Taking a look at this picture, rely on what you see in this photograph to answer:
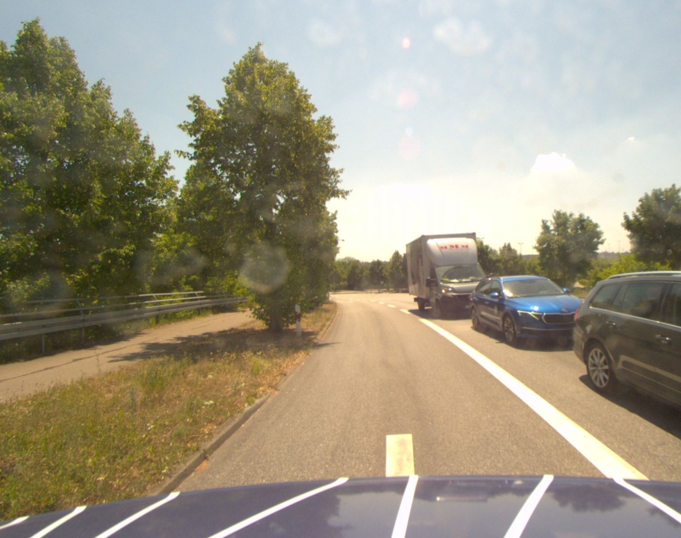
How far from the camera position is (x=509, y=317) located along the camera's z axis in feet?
25.3

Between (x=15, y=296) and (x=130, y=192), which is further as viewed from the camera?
(x=130, y=192)

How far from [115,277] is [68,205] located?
254 cm

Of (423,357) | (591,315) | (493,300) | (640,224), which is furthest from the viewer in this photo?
(640,224)

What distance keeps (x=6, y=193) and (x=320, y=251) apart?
48.3ft

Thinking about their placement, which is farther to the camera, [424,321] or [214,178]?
[424,321]

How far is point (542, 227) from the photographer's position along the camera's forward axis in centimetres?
4038

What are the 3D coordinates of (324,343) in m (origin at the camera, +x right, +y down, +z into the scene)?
(-0.30, 2.04, 11.16)

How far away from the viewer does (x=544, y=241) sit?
128ft

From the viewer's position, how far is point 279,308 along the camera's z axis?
1152cm

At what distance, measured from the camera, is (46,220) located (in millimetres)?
11332

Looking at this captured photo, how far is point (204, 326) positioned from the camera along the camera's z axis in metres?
16.1

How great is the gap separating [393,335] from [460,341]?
2467 mm

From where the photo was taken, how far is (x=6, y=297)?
9.46 meters

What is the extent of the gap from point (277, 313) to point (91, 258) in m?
4.86

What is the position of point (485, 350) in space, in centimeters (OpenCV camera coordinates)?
(319, 177, 815)

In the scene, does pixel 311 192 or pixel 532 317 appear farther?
pixel 311 192

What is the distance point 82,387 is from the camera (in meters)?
7.20

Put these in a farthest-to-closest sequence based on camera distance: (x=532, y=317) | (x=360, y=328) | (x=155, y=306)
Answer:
(x=155, y=306), (x=360, y=328), (x=532, y=317)

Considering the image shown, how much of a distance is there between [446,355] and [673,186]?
111 ft

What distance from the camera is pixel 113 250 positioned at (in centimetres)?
1238

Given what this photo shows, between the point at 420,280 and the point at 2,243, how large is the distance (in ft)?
41.1

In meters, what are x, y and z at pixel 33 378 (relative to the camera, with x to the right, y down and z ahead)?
(-5.24, 1.94, 8.15)
